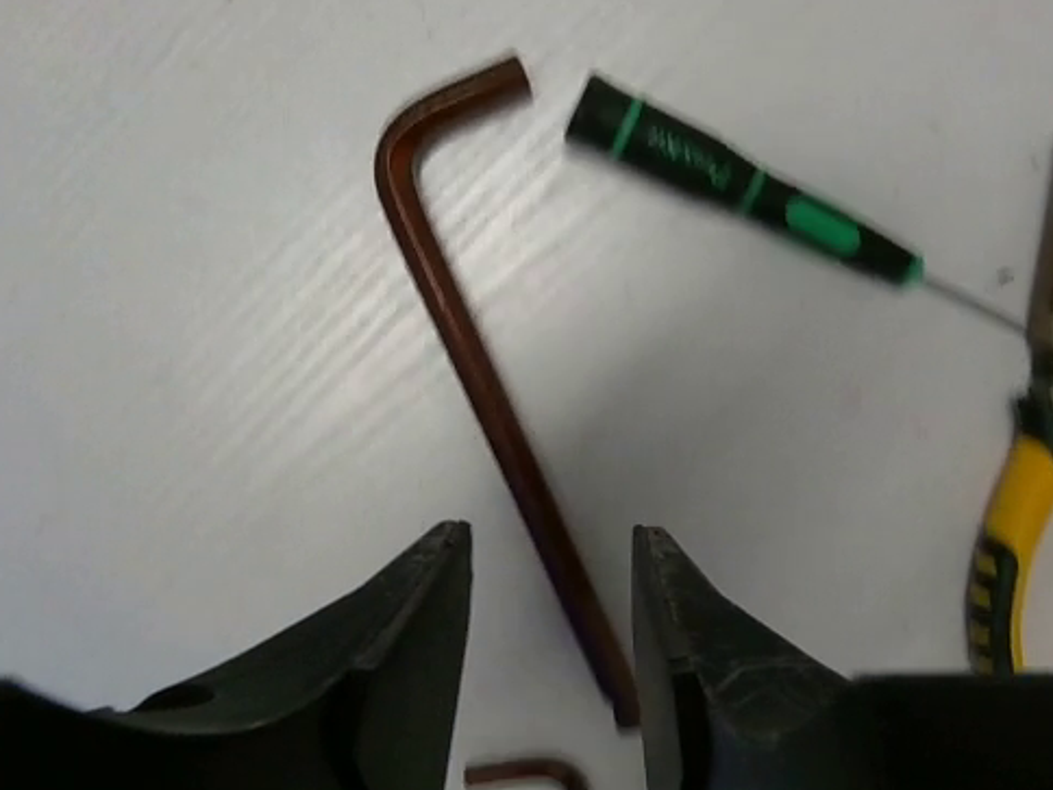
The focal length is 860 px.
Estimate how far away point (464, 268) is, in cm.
22.4
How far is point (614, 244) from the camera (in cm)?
22.5
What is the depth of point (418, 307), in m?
0.225
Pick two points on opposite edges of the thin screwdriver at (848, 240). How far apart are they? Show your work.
Physical span ≈ 13.3 cm
Edge pixels: (576, 104), (1020, 326)
Apparent span = √((1020 - 576)² + (326 - 104)²) = 496 px
